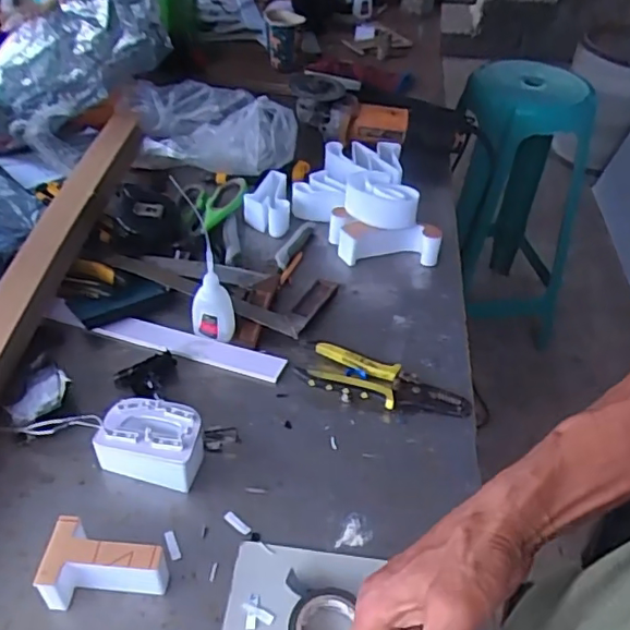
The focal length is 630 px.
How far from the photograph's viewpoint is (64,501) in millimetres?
528

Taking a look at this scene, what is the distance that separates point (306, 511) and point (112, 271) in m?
0.352

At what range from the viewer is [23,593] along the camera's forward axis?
470mm

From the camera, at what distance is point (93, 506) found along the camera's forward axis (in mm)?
527

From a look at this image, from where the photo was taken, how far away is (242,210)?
832mm

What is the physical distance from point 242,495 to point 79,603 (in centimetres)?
14.7

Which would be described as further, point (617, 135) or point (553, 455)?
point (617, 135)

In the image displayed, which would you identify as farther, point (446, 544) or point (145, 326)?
point (145, 326)

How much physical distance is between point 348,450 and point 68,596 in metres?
0.256

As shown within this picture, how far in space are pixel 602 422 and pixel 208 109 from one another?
0.735m

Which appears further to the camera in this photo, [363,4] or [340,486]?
[363,4]

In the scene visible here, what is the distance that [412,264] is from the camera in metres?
0.802

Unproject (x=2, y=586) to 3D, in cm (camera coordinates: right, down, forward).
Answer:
(-23.6, 20.5, 47.4)

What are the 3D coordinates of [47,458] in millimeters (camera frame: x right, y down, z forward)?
(-237, 127, 555)

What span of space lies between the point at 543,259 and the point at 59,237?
5.819 feet

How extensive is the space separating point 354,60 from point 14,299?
2.693ft

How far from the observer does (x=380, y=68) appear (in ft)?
3.942

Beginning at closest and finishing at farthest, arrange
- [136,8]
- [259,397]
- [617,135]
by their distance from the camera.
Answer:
[259,397] < [136,8] < [617,135]

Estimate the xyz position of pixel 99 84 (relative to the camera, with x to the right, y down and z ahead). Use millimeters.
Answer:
(-313, -335, 913)

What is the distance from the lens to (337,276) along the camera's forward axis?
775mm

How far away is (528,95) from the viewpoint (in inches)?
55.14

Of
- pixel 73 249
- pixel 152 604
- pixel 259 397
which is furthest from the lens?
pixel 73 249

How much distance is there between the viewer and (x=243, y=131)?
32.96 inches
